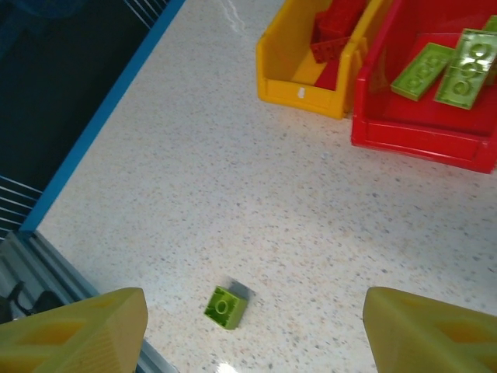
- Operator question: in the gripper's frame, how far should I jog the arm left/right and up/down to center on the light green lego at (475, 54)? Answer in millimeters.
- The in-plane displacement from the gripper axis to the light green lego at (475, 54) amounts to 201 millimeters to the right and 62 millimeters up.
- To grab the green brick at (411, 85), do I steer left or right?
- Looks like right.
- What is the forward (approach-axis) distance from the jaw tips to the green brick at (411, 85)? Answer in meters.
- About 0.267 meters, forward only.
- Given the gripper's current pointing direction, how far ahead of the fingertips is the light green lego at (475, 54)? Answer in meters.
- About 0.229 meters along the axis.
